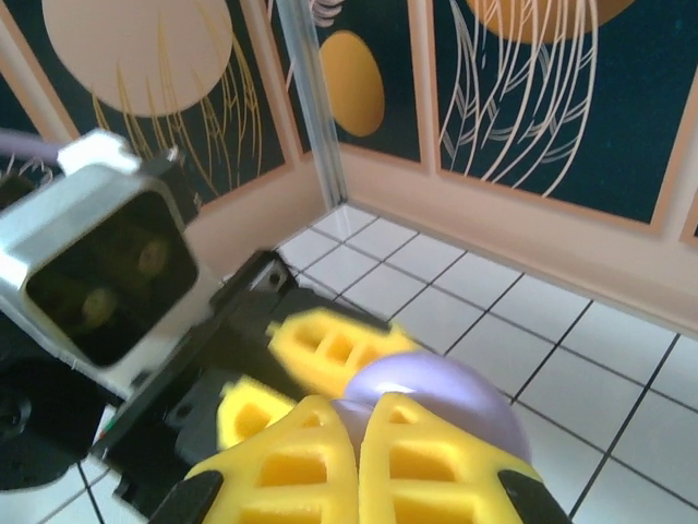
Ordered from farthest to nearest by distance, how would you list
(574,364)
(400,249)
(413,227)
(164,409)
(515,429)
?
(413,227) → (400,249) → (574,364) → (164,409) → (515,429)

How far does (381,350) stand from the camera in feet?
0.436

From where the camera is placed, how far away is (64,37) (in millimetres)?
555

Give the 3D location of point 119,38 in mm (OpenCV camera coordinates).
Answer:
(-320, -318, 595)

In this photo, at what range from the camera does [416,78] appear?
647 mm

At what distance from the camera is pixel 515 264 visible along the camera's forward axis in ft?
2.175

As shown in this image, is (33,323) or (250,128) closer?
(33,323)

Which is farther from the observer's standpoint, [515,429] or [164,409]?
[164,409]

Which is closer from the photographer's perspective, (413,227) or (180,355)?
(180,355)

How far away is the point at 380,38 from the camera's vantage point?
25.87 inches

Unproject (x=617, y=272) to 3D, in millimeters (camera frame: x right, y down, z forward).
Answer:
(357, 8, 567)

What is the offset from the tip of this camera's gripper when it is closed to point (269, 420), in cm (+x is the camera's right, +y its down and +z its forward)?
(-2.4, 0.9, 2.9)

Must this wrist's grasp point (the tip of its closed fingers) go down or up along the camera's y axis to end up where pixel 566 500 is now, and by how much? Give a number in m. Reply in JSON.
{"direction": "down", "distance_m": 0.183}

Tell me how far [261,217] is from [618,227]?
23.82 inches

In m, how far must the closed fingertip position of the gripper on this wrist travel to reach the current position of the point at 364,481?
0.032

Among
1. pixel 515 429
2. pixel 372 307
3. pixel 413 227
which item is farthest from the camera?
pixel 413 227

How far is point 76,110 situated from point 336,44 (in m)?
0.416

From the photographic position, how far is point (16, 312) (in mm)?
95

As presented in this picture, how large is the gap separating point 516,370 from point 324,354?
447mm

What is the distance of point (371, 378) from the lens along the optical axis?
0.330 ft

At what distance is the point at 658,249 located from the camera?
20.21 inches

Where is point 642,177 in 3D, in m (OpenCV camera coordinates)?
(0.334, -0.101, 0.484)

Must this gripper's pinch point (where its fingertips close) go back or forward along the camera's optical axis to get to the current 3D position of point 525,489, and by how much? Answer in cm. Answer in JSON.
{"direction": "back", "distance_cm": 3.5}

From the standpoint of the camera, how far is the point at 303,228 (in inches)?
33.71

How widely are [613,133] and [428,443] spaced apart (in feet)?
1.751

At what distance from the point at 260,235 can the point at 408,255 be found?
314mm
